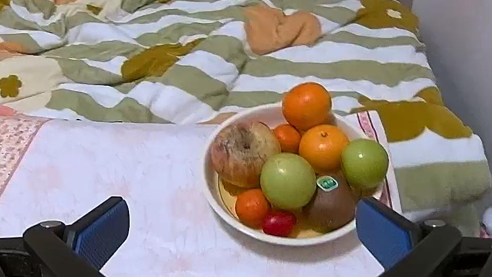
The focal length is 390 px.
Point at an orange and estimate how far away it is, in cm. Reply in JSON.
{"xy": [307, 106], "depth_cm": 43.6}
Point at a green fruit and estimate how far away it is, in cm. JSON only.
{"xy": [287, 176], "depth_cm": 35.3}
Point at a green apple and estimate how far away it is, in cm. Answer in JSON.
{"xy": [365, 162], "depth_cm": 36.7}
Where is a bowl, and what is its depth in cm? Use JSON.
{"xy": [221, 194], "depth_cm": 41.1}
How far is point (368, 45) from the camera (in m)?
0.966
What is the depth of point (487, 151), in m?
0.850
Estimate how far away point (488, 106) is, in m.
0.847
